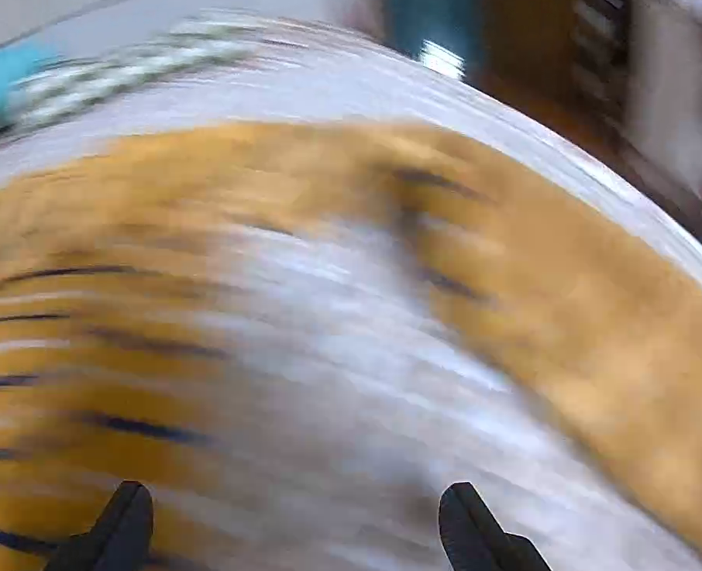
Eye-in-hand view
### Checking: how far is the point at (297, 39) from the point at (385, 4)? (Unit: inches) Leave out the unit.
79

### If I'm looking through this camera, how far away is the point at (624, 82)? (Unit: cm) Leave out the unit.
175

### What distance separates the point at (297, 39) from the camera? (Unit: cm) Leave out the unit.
98

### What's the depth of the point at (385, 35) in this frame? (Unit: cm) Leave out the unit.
273

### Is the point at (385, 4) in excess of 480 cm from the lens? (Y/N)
N

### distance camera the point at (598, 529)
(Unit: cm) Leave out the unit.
13

